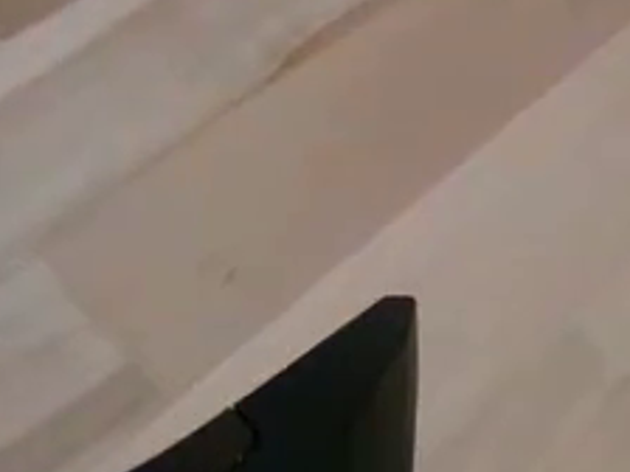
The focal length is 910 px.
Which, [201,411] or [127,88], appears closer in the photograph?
[201,411]

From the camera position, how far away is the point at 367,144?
0.226m

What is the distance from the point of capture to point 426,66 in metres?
0.235

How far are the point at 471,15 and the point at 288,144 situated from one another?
64 millimetres

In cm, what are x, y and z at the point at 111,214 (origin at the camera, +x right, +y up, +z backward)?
(-4.4, 0.5, -21.4)

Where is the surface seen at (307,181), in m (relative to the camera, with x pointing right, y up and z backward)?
(-0.001, 0.013, -0.221)

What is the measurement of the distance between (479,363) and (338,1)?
0.102 m

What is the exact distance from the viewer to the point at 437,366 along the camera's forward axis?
20.7 cm

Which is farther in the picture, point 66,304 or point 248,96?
point 248,96

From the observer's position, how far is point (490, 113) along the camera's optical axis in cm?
23.2

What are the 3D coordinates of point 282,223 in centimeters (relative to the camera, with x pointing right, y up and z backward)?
(-0.6, 0.3, -21.6)

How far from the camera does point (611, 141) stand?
0.764 ft

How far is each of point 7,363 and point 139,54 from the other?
3.06 inches

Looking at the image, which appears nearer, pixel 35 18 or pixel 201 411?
pixel 201 411

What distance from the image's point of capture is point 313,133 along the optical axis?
8.87 inches

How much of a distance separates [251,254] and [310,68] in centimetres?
5.2

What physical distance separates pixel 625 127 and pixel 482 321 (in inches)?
2.75

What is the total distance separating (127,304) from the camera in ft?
0.678

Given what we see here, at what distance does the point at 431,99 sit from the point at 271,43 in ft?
0.140

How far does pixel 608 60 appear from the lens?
24.2 centimetres

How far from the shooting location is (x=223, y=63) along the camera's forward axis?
0.230m
